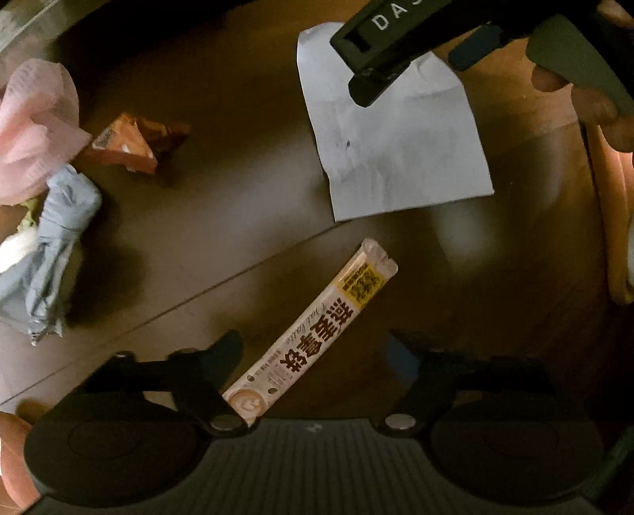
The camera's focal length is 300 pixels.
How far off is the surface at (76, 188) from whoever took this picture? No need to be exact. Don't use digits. Fourteen centimetres.
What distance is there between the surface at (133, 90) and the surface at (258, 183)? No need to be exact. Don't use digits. Fourteen centimetres.
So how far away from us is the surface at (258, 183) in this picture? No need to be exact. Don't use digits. Eighteen centimetres.
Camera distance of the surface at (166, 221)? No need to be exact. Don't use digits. Seventeen centimetres.
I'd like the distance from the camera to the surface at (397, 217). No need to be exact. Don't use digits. Eighteen centimetres.
